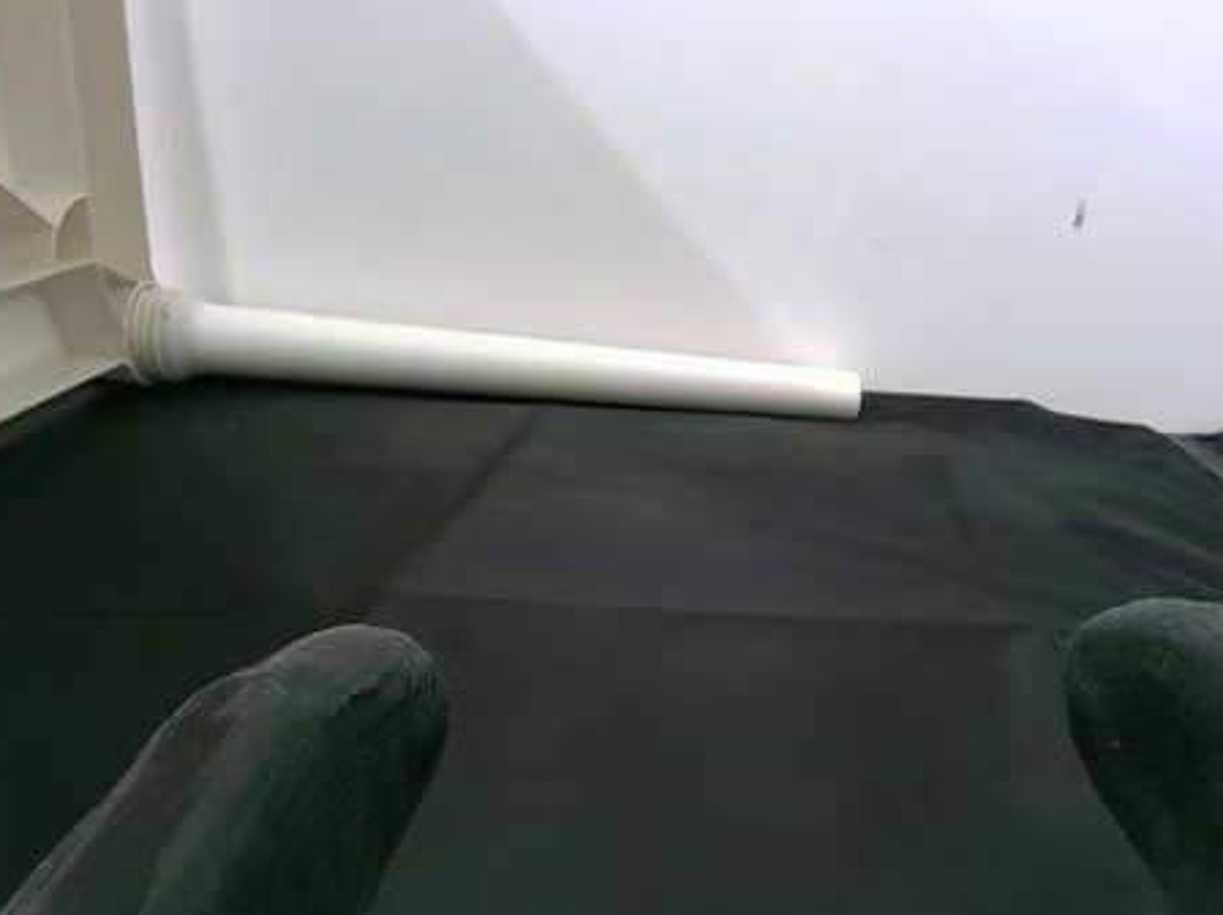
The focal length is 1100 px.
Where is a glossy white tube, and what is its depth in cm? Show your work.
Location: (181, 333)
Endpoints: (130, 331), (848, 371)
Size in the image = sqrt((848 - 130)^2 + (371 - 331)^2) = 719 px
True size ≈ 38.3 cm
Distance from the camera = focal length * true size / size in the image = 1100 * 38.3 / 719 = 58.6 cm
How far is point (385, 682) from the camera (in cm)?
8.9
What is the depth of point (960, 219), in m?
0.58
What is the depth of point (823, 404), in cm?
58.9
